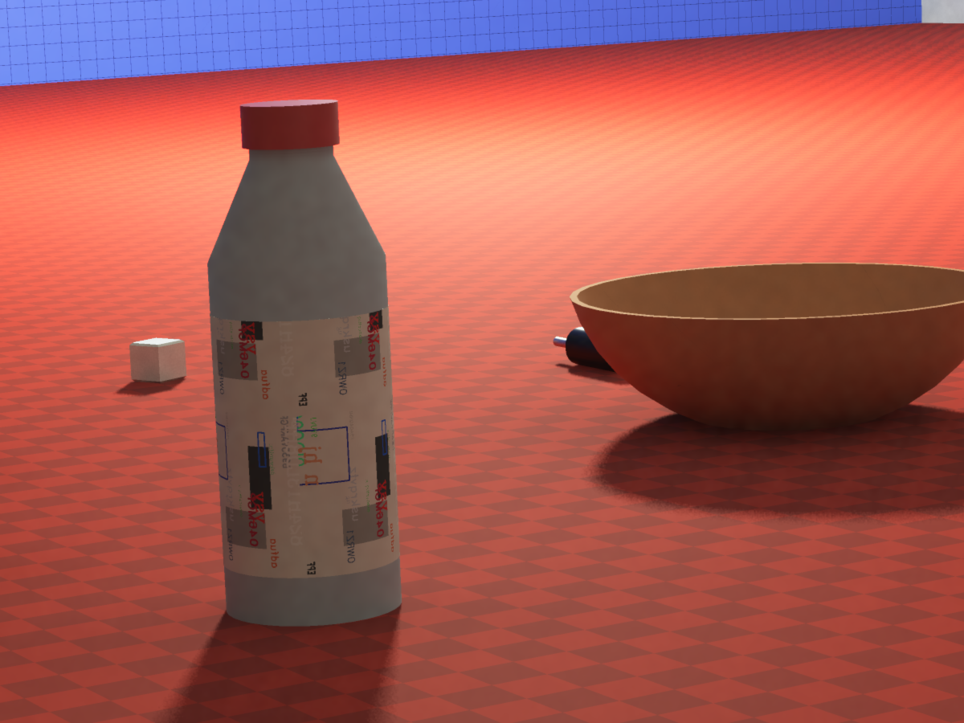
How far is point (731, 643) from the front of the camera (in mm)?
850

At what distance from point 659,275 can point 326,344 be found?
0.43m

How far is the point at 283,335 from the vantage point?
878 millimetres

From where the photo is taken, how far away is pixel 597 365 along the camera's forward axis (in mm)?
1361

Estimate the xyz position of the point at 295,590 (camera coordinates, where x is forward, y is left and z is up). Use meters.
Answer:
(0.890, 0.057, -0.070)

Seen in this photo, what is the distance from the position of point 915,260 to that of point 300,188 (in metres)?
0.90

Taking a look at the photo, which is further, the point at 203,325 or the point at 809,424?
the point at 203,325

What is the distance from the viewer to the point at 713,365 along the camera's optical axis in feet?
3.78

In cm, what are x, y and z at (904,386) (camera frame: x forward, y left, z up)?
(117.1, -16.9, -1.0)

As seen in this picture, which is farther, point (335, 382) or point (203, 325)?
point (203, 325)

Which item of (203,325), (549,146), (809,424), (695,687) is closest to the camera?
(695,687)

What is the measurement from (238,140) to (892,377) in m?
1.83

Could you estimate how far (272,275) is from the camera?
34.47 inches

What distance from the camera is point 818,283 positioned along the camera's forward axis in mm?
1301

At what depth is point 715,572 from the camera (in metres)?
0.94

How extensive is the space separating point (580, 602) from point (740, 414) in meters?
0.28

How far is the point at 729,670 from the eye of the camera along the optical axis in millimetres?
819
